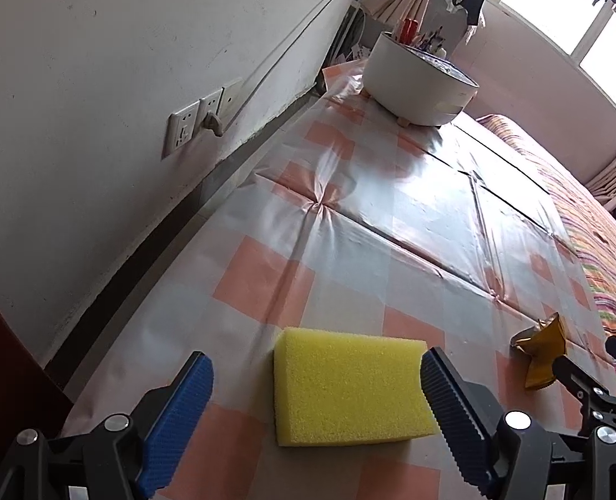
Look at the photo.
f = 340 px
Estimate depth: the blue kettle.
Can't see any blue kettle

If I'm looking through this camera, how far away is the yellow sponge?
Approximately 6.0in

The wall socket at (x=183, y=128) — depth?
Approximately 21.5in

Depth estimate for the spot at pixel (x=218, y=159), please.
Approximately 32.5in

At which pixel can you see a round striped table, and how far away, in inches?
Not in view

